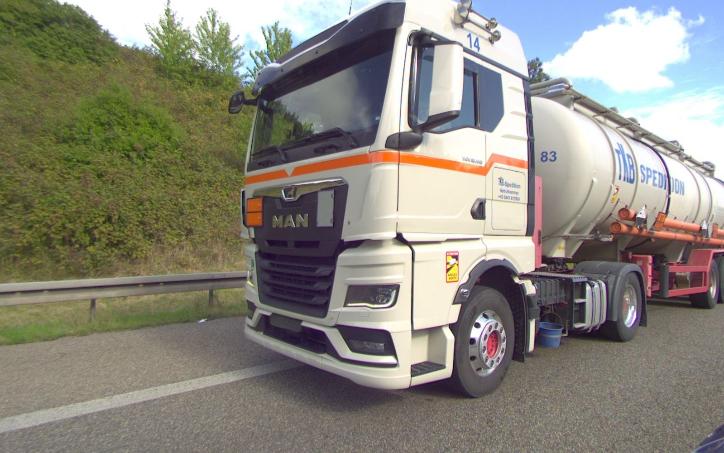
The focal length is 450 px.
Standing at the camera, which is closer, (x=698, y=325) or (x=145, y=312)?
(x=698, y=325)

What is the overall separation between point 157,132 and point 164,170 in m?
1.37

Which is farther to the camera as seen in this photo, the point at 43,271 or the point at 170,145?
the point at 170,145

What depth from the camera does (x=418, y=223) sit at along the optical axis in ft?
11.7

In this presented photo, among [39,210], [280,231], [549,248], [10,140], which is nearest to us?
[280,231]

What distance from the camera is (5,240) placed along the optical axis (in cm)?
927

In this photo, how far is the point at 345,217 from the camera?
3.70 metres

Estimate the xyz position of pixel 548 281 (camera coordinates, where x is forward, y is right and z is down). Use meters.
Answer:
(5.27, 2.15, 0.62)

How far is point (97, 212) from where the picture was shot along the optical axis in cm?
1006

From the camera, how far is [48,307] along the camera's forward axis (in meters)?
8.63

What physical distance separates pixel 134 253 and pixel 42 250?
1845mm

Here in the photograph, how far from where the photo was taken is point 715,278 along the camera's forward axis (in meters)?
9.54

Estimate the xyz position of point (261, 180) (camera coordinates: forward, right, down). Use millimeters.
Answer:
(4743, -1072, -463)

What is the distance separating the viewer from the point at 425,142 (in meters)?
3.62

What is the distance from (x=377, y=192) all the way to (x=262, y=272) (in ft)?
6.25

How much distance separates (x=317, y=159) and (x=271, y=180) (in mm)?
753

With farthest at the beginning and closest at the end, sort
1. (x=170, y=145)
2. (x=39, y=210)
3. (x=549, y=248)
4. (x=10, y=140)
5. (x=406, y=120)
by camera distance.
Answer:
1. (x=170, y=145)
2. (x=10, y=140)
3. (x=39, y=210)
4. (x=549, y=248)
5. (x=406, y=120)

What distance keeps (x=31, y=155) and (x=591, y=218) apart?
13.1 m

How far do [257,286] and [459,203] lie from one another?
2.33 meters

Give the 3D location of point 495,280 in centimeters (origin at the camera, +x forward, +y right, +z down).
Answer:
(497, 146, 56)

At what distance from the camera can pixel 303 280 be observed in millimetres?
4166

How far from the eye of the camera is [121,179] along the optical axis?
1154cm

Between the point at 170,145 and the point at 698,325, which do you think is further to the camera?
the point at 170,145
